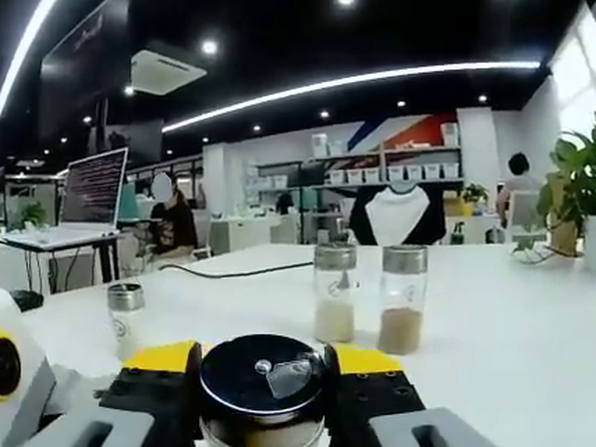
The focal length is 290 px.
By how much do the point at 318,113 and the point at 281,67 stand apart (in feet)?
6.194

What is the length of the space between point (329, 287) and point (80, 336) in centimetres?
35.7

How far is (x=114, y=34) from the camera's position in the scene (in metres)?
0.560

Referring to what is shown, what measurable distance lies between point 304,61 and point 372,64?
998 mm

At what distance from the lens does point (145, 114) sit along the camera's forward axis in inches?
176.63

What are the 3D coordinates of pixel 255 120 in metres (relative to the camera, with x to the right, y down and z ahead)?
(-0.806, -2.021, 5.472)

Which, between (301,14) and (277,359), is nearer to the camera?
(277,359)

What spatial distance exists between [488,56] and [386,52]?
1592 mm

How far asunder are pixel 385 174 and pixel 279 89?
7.514ft

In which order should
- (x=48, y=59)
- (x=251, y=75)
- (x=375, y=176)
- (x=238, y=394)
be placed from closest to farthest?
(x=238, y=394) → (x=48, y=59) → (x=251, y=75) → (x=375, y=176)

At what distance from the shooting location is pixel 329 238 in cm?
524.3

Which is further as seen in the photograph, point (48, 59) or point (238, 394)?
point (48, 59)

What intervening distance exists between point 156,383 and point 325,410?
0.054m

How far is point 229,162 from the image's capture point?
18.382 feet

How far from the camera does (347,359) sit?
88 mm

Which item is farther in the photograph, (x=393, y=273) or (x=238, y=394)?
(x=393, y=273)

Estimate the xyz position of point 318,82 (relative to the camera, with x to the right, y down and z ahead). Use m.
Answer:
(0.332, -2.023, 3.906)

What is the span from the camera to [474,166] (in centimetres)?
421.8

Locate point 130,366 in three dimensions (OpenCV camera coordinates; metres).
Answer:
(-0.052, 0.047, 0.075)

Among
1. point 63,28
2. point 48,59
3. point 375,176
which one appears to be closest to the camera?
point 48,59

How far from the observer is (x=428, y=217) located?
1.110 m

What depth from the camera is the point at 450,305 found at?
17.19 inches

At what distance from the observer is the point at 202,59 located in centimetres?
292.9
